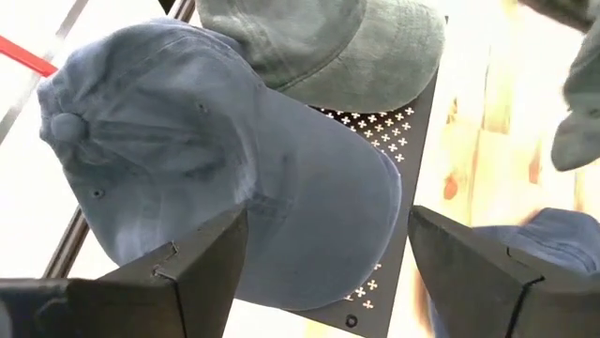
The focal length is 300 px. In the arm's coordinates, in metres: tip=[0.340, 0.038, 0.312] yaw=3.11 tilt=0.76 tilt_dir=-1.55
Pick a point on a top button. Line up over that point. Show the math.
Top button: at (67, 125)
Going straight down, the gripper lands at: (324, 261)
Gap right in the image ≈ -0.123 m
Gap up in the image ≈ 0.051 m
Image right, in the arm's axes = (cos(yaw), sin(yaw)) = (cos(3.11), sin(3.11)) = (-1.000, 0.032)
Image up, in the arm's axes = (-sin(yaw), cos(yaw)) = (-0.032, -1.000)
Move = gap right × image right + gap up × image up = -0.123 × (-1.000, 0.032) + 0.051 × (-0.032, -1.000) = (0.121, -0.055) m
Target = tip + move = (0.340, 0.038) + (0.121, -0.055) = (0.461, -0.017) m
Length of the move = √(0.121² + (-0.055)²) = 0.133 m
Already lined up (within 0.02 m)? 0.133 ≥ 0.02, so no
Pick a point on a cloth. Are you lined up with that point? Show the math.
Cloth: at (559, 236)
Going straight down, the gripper lands at: (324, 261)
Gap right in the image ≈ 0.276 m
Gap up in the image ≈ 0.042 m
Image right, in the arm's axes = (cos(yaw), sin(yaw)) = (cos(3.11), sin(3.11)) = (-1.000, 0.032)
Image up, in the arm's axes = (-sin(yaw), cos(yaw)) = (-0.032, -1.000)
Move = gap right × image right + gap up × image up = 0.276 × (-1.000, 0.032) + 0.042 × (-0.032, -1.000) = (-0.277, -0.033) m
Target = tip + move = (0.340, 0.038) + (-0.277, -0.033) = (0.063, 0.005) m
Length of the move = √((-0.277)² + (-0.033)²) = 0.279 m
Lined up (within 0.02 m)? 0.279 ≥ 0.02, so no
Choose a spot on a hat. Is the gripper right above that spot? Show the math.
Hat: at (182, 142)
Going straight down, the gripper lands at: (324, 261)
Gap right in the image ≈ -0.080 m
Gap up in the image ≈ 0.058 m
Image right, in the arm's axes = (cos(yaw), sin(yaw)) = (cos(3.11), sin(3.11)) = (-1.000, 0.032)
Image up, in the arm's axes = (-sin(yaw), cos(yaw)) = (-0.032, -1.000)
Move = gap right × image right + gap up × image up = -0.080 × (-1.000, 0.032) + 0.058 × (-0.032, -1.000) = (0.078, -0.061) m
Target = tip + move = (0.340, 0.038) + (0.078, -0.061) = (0.418, -0.023) m
Length of the move = √(0.078² + (-0.061)²) = 0.099 m
Lined up (within 0.02 m)? 0.099 ≥ 0.02, so no
